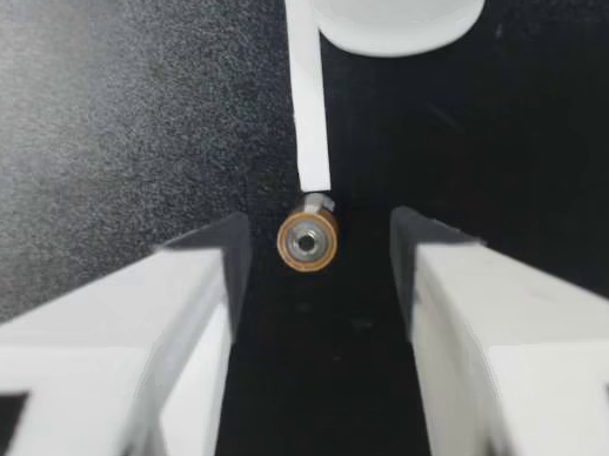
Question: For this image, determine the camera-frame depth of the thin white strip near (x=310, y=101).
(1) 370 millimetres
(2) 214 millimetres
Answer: 2

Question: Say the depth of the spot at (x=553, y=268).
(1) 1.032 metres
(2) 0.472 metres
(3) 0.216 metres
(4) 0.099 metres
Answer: 3

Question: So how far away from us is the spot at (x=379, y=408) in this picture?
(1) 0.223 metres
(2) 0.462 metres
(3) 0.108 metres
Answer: 1

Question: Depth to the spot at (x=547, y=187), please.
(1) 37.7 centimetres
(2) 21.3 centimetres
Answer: 2

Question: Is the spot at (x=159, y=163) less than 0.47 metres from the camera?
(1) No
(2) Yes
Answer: 2

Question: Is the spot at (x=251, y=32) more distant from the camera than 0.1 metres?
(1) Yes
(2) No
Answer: 1

